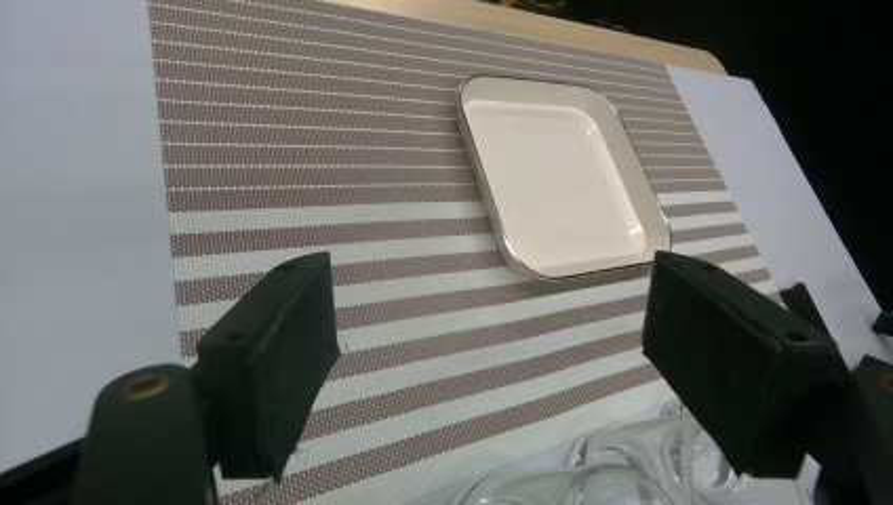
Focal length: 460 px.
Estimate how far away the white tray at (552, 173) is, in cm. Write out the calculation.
Physical size ≈ 14.9 cm
Opposite edges: (533, 81), (593, 271)
Size in the image = √((593 − 533)² + (271 − 81)²) = 199 px
Depth = focal length × physical size ÷ size in the image = 460 × 14.9 ÷ 199 = 34.4 cm
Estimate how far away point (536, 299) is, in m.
0.283
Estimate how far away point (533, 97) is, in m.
0.348
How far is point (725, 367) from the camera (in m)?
0.076
